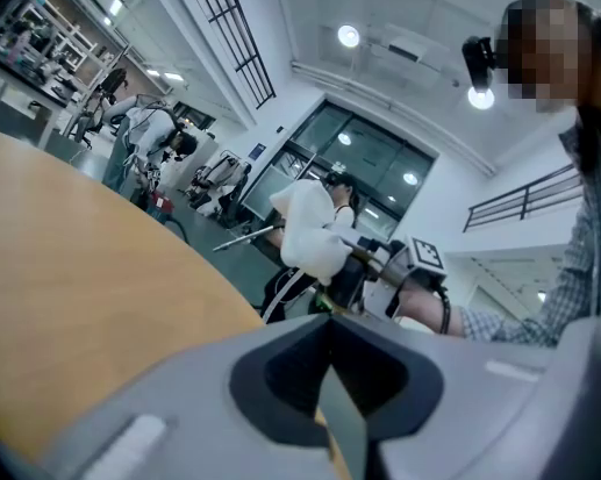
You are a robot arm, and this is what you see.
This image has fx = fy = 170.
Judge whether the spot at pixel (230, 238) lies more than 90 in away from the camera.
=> yes
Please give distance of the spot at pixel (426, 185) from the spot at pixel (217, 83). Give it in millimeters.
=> The distance separating the spot at pixel (426, 185) and the spot at pixel (217, 83) is roughly 4281 mm.
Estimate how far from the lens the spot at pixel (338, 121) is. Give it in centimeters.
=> The depth of the spot at pixel (338, 121) is 349 cm.
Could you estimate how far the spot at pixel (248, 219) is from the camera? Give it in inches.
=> In this image, the depth of the spot at pixel (248, 219) is roughly 142 in.
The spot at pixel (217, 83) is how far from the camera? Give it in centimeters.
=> The z-distance from the camera to the spot at pixel (217, 83) is 227 cm.
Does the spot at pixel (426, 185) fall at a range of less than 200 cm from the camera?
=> no
